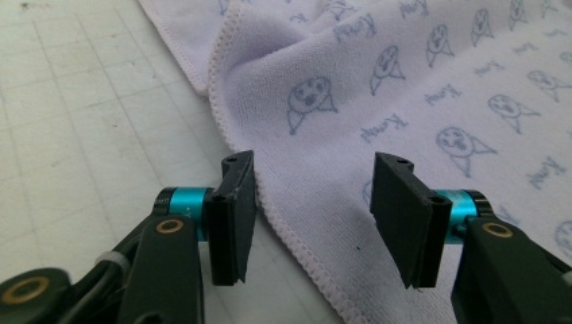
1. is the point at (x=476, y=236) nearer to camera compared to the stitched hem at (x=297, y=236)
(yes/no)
Yes.
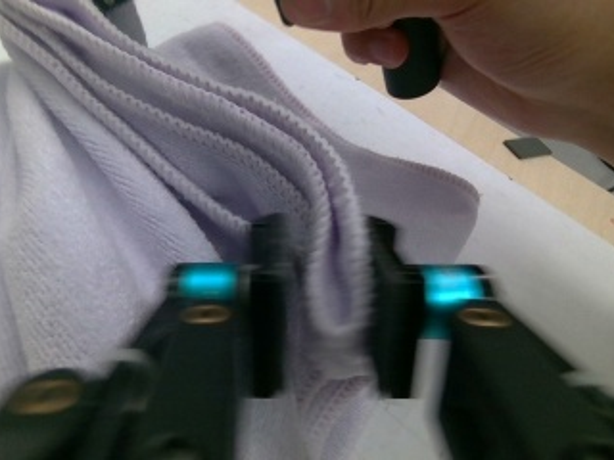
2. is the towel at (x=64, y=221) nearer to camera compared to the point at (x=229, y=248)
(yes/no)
Yes.
